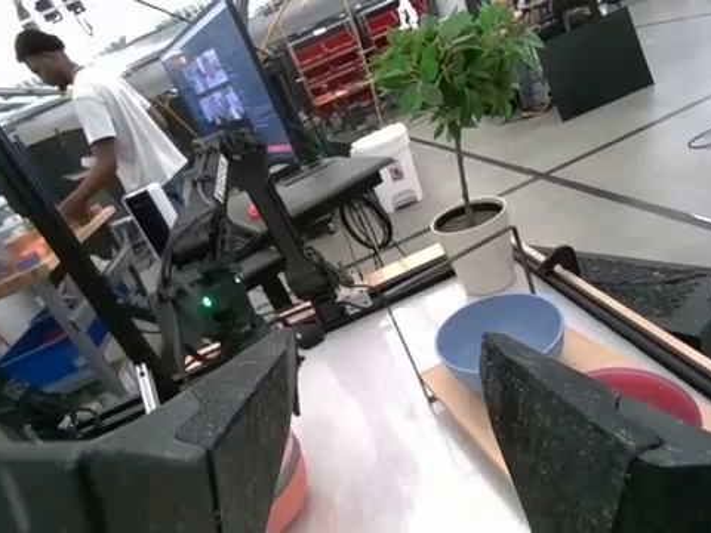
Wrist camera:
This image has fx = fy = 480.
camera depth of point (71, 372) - 235 cm
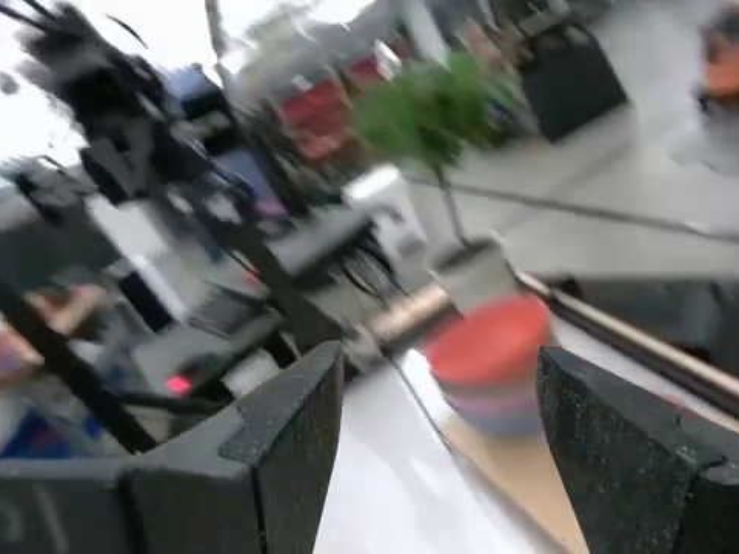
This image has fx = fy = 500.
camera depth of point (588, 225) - 294 cm
